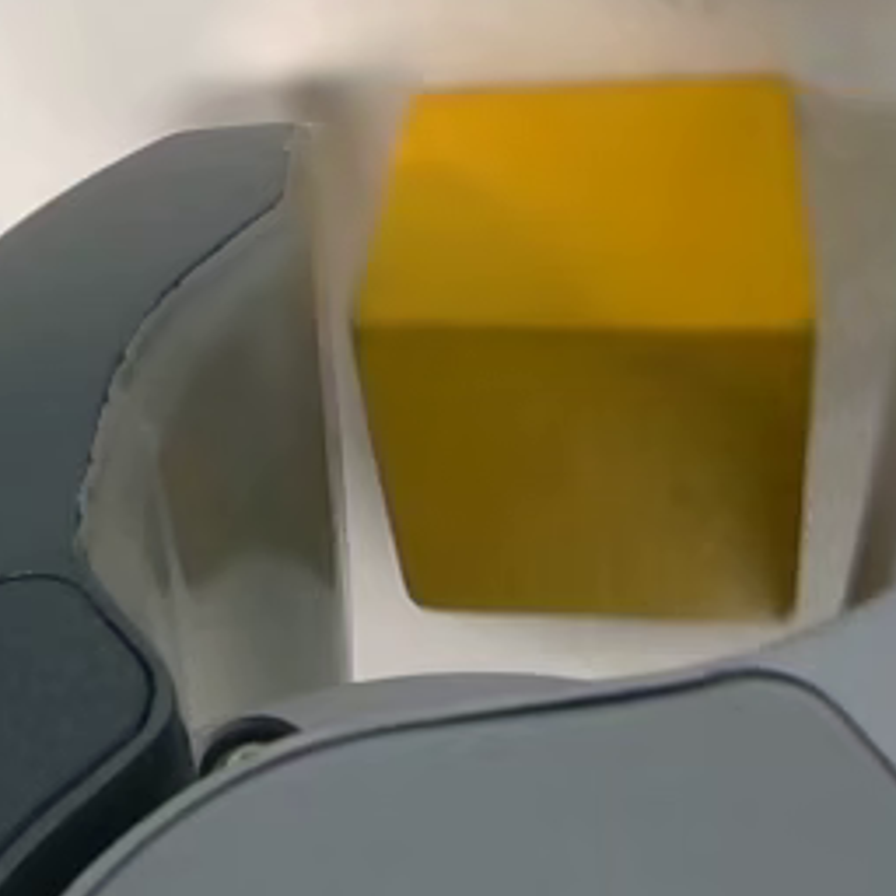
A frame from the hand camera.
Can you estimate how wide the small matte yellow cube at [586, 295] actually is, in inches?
1.4 in

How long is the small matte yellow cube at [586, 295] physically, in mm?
53 mm

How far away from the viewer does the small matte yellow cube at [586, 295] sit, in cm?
11.4 cm

